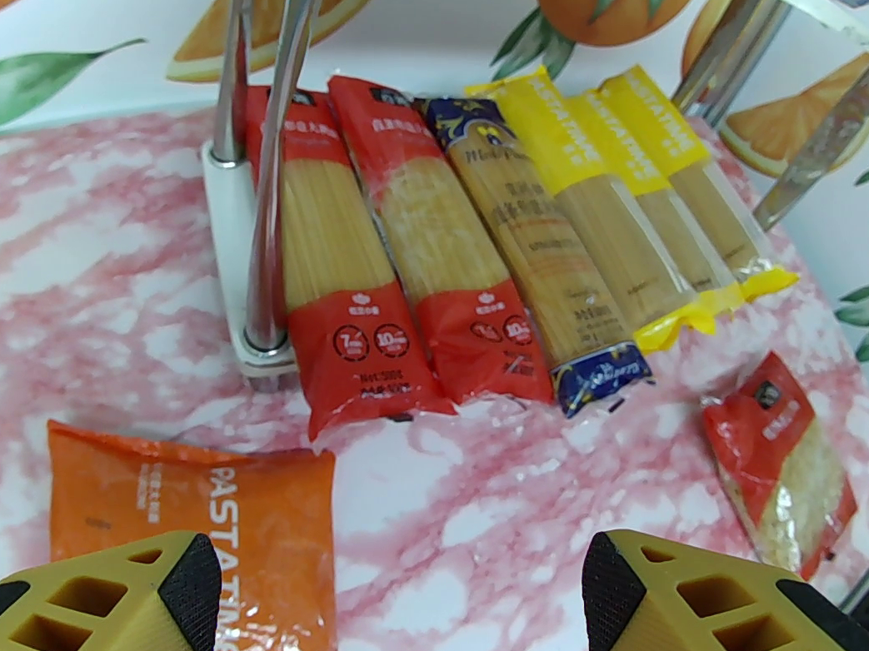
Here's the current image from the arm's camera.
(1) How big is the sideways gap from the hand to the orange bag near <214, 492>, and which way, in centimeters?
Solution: Should be 9 centimeters left.
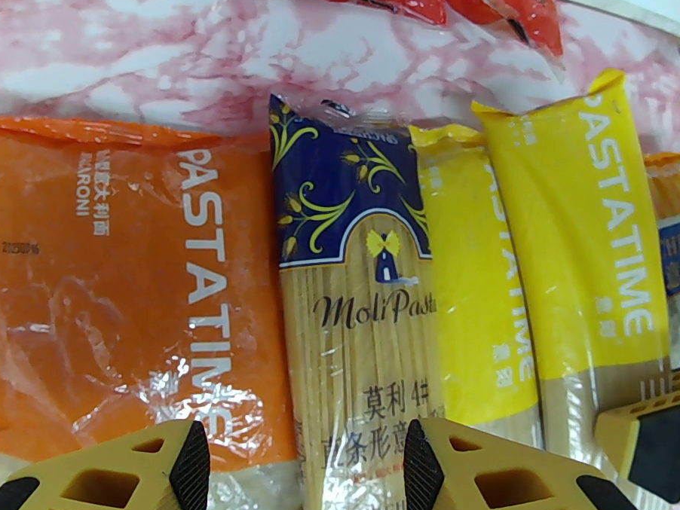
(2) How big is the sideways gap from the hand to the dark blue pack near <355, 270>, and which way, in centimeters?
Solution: Should be 3 centimeters right.
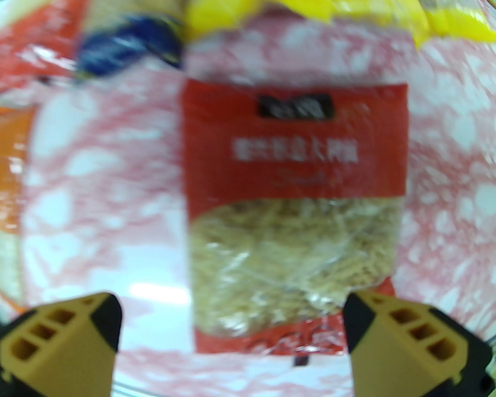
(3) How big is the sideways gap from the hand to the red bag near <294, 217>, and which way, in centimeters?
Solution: Should be 3 centimeters right.
